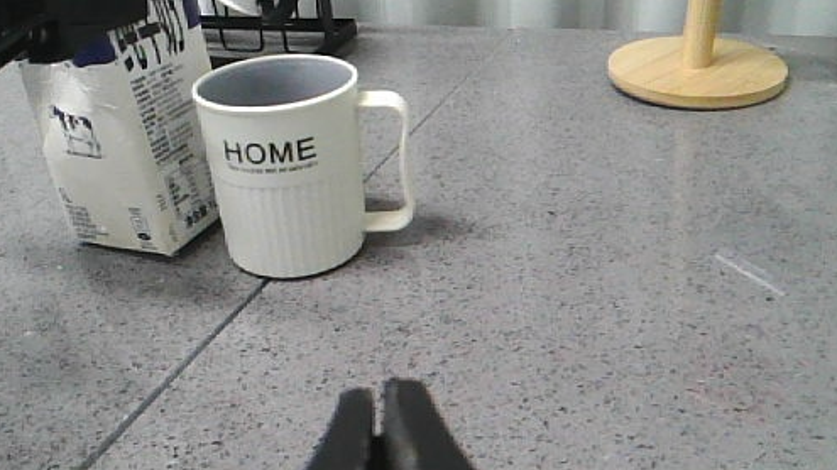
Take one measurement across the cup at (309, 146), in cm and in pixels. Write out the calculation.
Actual size ≈ 11.5 cm
Edge pixels: (289, 54), (336, 265)
Apparent size = √((336 − 289)² + (265 − 54)²) = 216 px
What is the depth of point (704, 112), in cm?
57.9
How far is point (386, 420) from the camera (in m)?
0.10
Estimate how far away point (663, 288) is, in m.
0.40
